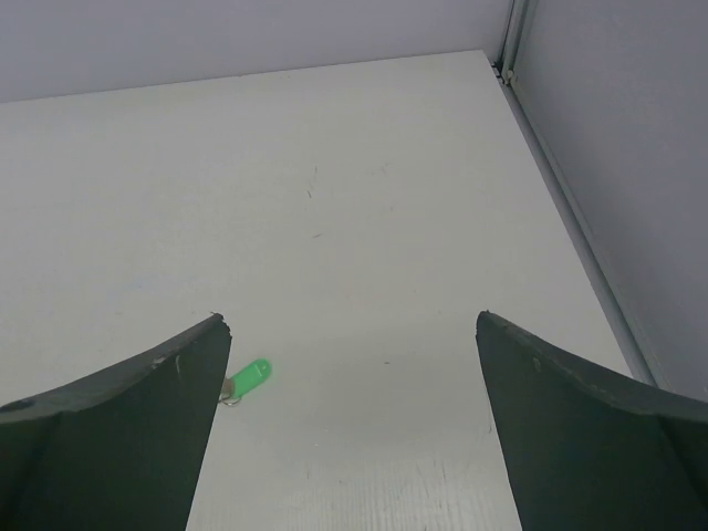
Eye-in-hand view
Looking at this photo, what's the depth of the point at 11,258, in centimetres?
50.8 centimetres
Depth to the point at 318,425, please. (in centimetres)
38.1 centimetres
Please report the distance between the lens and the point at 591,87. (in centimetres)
50.1 centimetres
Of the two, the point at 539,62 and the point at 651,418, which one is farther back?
the point at 539,62
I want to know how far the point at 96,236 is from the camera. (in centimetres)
52.0 centimetres
